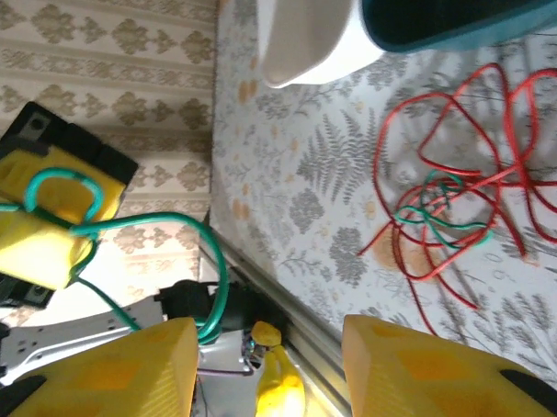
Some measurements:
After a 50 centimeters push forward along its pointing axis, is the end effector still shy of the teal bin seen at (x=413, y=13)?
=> No
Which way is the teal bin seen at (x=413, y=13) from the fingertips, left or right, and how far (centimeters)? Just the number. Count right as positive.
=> 10.8
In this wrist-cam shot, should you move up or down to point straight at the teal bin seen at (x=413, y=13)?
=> up
